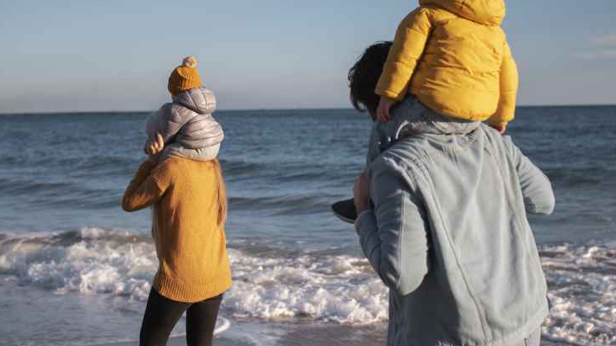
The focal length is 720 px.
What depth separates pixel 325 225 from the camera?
38.3 ft

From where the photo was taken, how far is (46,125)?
225 feet

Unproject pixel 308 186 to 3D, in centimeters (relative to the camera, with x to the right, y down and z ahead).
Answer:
(0, 33, 1786)

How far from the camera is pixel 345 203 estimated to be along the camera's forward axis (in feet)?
6.16

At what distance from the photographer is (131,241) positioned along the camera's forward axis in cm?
1038

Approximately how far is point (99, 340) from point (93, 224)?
683 cm

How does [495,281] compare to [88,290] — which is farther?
[88,290]

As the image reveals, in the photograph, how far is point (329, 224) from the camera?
11694 millimetres

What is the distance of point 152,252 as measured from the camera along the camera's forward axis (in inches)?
376

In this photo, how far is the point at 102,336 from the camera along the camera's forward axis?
590cm

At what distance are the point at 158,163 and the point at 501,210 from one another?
2.02 metres

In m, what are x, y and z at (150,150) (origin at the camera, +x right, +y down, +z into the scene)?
(-0.72, -0.10, 3.37)

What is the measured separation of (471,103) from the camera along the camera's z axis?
1.78 m

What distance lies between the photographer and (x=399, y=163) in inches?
64.2

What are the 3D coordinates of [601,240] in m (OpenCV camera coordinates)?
(3.91, 0.90, 9.38)

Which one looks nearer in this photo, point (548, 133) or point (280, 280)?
point (280, 280)

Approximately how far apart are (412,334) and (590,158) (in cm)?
2365

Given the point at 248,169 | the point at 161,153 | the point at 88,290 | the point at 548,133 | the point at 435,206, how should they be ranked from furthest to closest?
the point at 548,133, the point at 248,169, the point at 88,290, the point at 161,153, the point at 435,206

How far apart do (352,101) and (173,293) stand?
65.4 inches

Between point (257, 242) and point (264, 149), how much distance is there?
67.0ft

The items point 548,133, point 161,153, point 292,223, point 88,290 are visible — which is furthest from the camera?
point 548,133

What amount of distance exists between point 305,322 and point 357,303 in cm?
53

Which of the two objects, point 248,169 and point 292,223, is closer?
point 292,223
